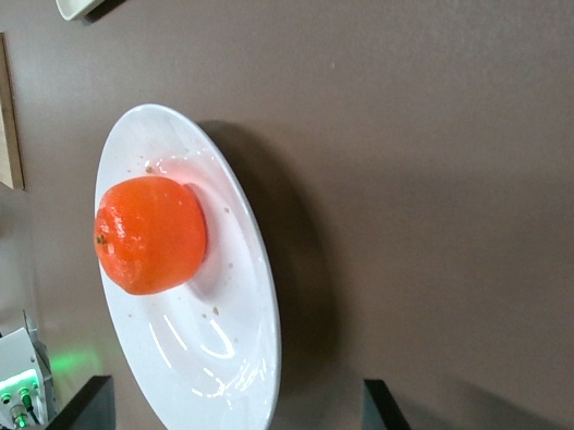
Give me the depth of the surface at x=408, y=169. Answer in cm.
16.7 cm, roughly.
Range to the surface at x=43, y=413? Answer in cm.
Estimated at 77.9 cm.
Identify whichever of the surface at x=424, y=49 and the surface at x=63, y=272 lies farther from the camera.
I'd go with the surface at x=63, y=272.
Of the surface at x=282, y=226 and the surface at x=497, y=154, which lies nearer to the camera?
The surface at x=497, y=154, I think.
Distance of the surface at x=221, y=73 from the lens? Answer in cm.
Maybe 24.6 cm.
The surface at x=43, y=413 and the surface at x=424, y=49: distance? Answer in cm.
Estimated: 92.9 cm.
Straight-line distance, the surface at x=221, y=73 to the surface at x=282, y=226? Answer in cm.
Close to 9.8 cm.
